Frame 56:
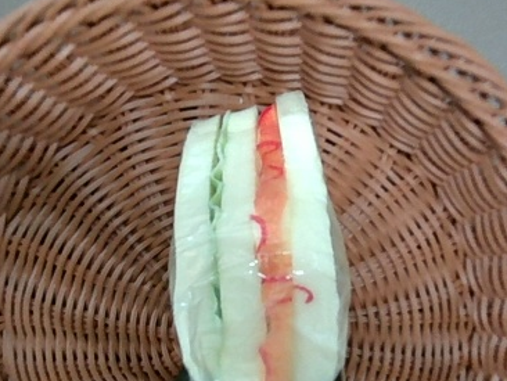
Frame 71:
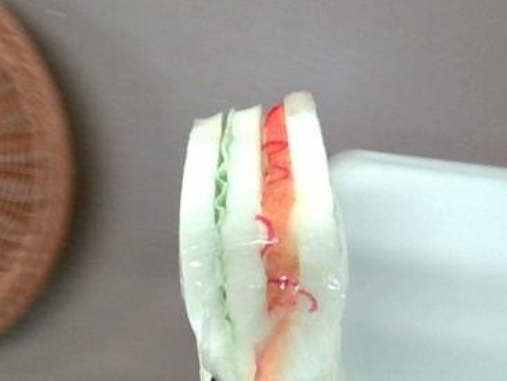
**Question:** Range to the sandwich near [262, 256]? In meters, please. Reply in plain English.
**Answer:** Looks like 0.145 meters.

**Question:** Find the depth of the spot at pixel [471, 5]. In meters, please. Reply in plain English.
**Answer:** Roughly 0.380 meters.

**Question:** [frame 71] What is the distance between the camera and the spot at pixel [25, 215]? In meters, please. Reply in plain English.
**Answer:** Its depth is about 0.413 meters.

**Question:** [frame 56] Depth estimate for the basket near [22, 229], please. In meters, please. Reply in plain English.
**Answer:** I'd estimate 0.248 meters.

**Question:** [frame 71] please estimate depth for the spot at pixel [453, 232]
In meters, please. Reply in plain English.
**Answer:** Around 0.391 meters.

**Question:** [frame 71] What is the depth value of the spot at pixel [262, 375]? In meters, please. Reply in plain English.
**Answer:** That's 0.131 meters.

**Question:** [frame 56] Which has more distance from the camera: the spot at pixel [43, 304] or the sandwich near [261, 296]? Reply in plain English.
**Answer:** the spot at pixel [43, 304]

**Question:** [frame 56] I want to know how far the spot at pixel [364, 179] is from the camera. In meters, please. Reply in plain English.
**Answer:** Roughly 0.232 meters.

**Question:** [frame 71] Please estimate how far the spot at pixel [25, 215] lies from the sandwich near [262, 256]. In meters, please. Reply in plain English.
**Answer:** My estimate is 0.317 meters.

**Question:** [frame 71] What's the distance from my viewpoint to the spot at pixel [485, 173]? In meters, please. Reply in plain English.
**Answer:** Depth: 0.386 meters.

